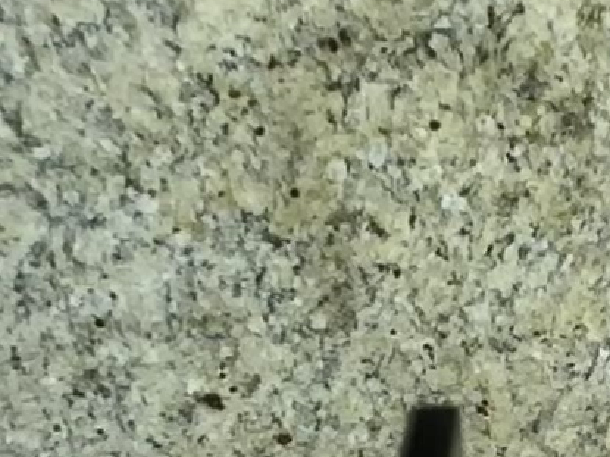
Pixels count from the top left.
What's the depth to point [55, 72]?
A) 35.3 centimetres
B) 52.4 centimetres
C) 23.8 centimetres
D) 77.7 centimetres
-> B
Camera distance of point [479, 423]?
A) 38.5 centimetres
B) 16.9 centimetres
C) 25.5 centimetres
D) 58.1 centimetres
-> D
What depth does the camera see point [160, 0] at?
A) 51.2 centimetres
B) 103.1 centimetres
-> A
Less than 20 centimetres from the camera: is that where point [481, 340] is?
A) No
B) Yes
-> A
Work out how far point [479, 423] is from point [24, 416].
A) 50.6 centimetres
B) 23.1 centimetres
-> B
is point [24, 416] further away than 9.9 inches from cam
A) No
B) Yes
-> B
